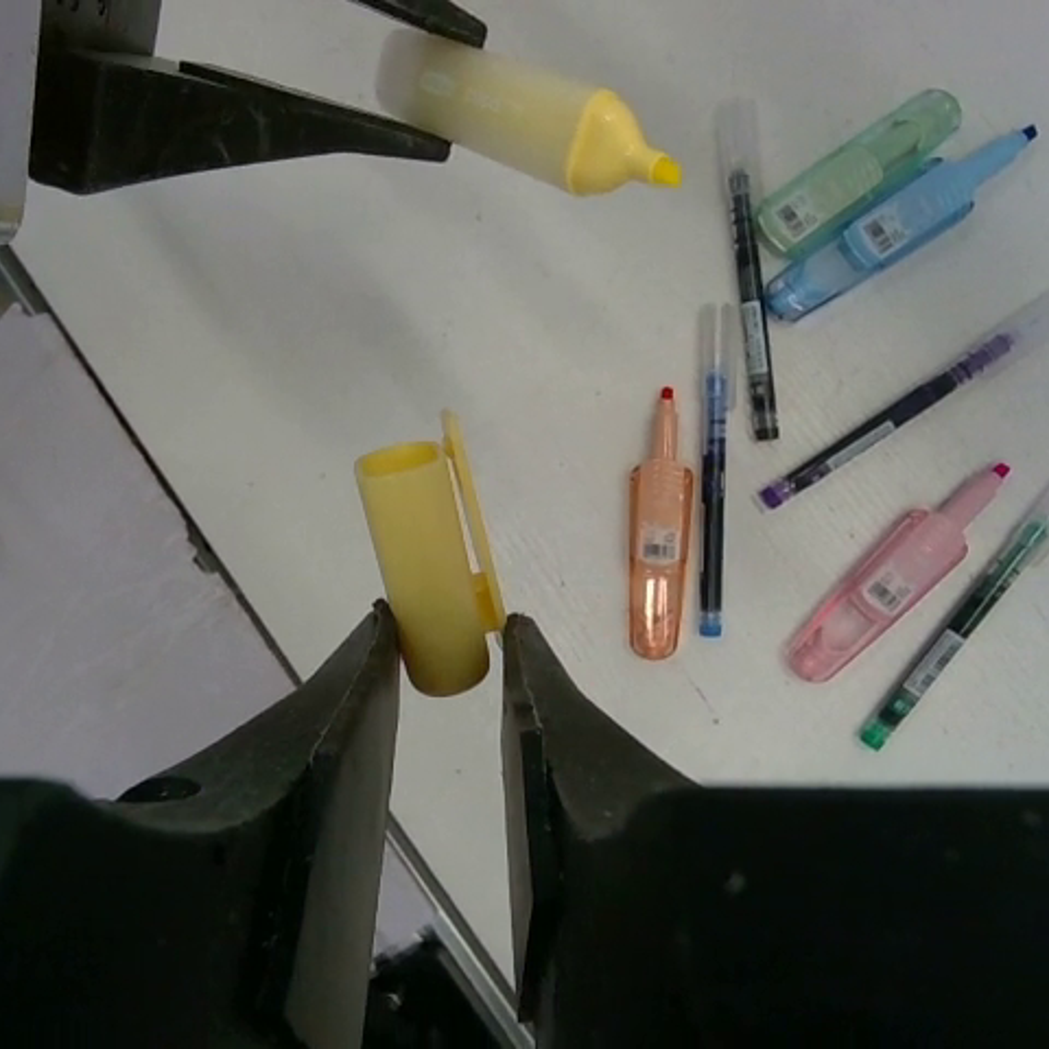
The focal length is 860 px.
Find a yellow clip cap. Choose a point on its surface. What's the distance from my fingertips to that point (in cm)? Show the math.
Where the fingertips would meet: at (453, 632), depth: about 14.9 cm
Yellow clip cap: at (449, 602), depth: about 13.5 cm
Ahead = object depth - fingertip depth = 13.5 - 14.9 = -1.4 cm
Right of the fingertips: about 0.0 cm
Down from the fingertips: about -0.6 cm
Total distance = sqrt(ahead^2 + right^2 + down^2) = sqrt((-1.4)^2 + 0.0^2 + (-0.6)^2) = 1.5 cm
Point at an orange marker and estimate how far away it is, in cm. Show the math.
Pixel: (661, 481)
Edges: (662, 394), (662, 658)
Span in the image = 658 - 394 = 264 px
True span: about 11.4 cm
Depth = focal length * true span / span in the image = 860 * 11.4 / 264 = 37.1 cm
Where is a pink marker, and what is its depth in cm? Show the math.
Pixel: (923, 547)
Edges: (798, 673), (1005, 466)
Span in the image = sqrt((1005 - 798)^2 + (673 - 466)^2) = 293 px
True span: about 11.6 cm
Depth = focal length * true span / span in the image = 860 * 11.6 / 293 = 34.0 cm
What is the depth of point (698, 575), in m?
0.373
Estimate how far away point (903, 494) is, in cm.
35.4
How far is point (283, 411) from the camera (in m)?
0.414
